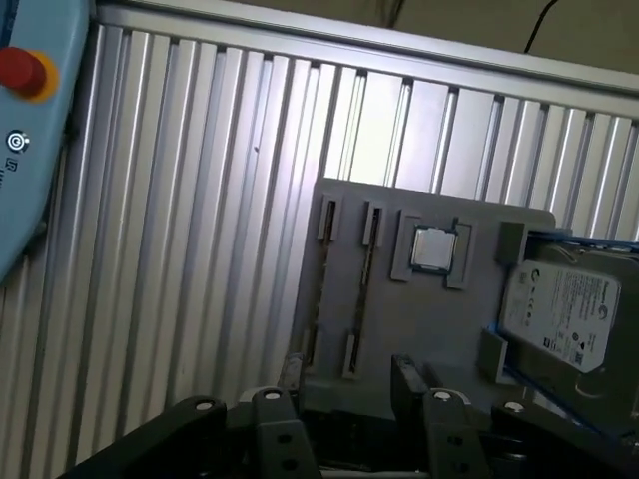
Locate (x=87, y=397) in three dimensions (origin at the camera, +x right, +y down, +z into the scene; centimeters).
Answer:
(-20.6, 13.6, 34.5)

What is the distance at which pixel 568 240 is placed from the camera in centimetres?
26.2

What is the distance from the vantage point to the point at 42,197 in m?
0.299

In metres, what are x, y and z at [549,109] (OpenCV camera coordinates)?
(0.191, -0.112, 0.326)

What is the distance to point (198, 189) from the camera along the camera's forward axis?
332 millimetres

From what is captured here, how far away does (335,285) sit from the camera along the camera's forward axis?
1.087 ft

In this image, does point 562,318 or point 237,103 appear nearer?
point 562,318

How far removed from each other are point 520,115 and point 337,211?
0.576 ft

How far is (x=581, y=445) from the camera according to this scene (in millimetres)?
88

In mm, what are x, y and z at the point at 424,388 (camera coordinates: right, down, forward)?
(31, 43, 117)

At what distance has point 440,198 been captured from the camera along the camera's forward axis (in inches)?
12.82

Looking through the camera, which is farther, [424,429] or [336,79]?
[336,79]

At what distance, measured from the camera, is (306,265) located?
0.332 m

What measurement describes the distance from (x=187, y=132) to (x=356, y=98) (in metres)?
0.144

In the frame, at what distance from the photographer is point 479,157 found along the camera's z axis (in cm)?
32.8

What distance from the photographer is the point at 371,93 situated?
325 millimetres

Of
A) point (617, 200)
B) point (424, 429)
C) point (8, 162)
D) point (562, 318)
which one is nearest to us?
point (424, 429)

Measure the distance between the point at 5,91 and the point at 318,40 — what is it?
24.1 cm

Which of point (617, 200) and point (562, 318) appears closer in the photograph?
point (562, 318)

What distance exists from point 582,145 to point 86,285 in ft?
1.442

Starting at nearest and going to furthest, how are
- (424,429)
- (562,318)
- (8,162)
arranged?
(424,429), (562,318), (8,162)

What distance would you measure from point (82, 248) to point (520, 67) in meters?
0.398

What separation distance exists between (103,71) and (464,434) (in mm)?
368
